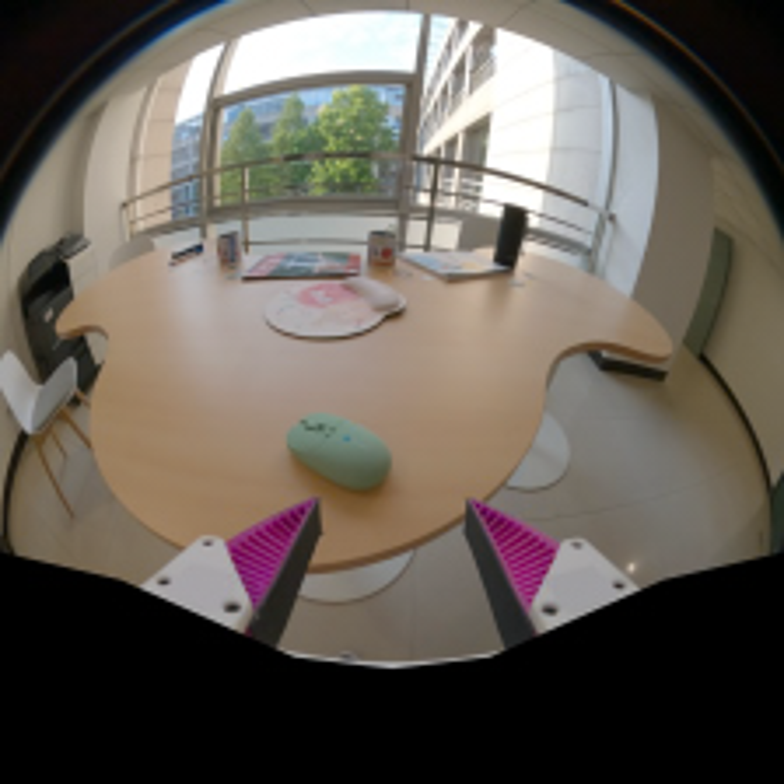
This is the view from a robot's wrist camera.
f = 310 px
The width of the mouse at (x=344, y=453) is 52 mm.
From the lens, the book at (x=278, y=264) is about 693 mm away.
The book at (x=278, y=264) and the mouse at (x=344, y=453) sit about 633 mm from each other.
